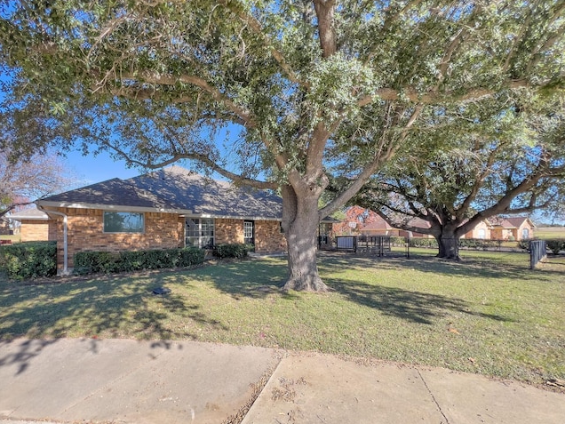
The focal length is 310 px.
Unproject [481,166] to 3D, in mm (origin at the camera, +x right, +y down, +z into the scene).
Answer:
(7806, -1774, 12299)

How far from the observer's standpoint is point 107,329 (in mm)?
5169

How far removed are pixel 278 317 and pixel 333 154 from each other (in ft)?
23.6

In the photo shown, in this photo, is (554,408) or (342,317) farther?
(342,317)

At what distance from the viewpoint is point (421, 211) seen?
2084 centimetres

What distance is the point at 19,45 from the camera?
4406mm

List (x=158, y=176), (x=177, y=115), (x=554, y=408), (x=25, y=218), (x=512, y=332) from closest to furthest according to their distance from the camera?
(x=554, y=408), (x=512, y=332), (x=177, y=115), (x=158, y=176), (x=25, y=218)

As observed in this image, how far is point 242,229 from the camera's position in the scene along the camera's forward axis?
59.9 feet

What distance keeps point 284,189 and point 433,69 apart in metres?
4.39

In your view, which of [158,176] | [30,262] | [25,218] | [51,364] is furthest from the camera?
[25,218]

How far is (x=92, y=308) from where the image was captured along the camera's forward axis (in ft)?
20.7

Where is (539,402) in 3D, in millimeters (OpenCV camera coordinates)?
(2558, 1891, 3122)

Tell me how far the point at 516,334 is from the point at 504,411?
262cm

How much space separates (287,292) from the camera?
777cm

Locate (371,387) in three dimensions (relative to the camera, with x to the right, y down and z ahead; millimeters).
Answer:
(974, 1909, 3425)

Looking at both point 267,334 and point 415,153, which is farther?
point 415,153

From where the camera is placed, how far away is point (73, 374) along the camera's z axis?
3779mm

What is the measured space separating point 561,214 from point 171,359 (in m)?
22.4

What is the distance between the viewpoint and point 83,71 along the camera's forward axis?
4.97 m

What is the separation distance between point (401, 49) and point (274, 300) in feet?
19.5

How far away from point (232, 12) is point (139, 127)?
17.0 ft

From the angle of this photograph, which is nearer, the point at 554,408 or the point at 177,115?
the point at 554,408

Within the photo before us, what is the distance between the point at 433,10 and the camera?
5841mm
